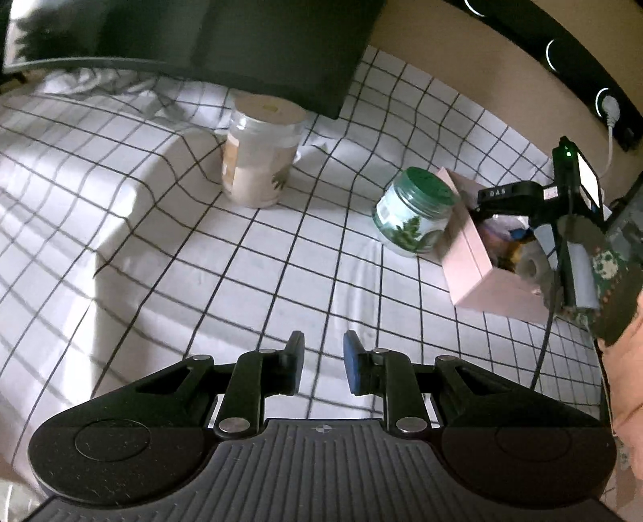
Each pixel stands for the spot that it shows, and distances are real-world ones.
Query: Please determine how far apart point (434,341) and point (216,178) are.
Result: 11 inches
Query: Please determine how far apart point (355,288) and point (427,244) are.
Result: 4 inches
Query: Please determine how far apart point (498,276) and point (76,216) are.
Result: 16 inches
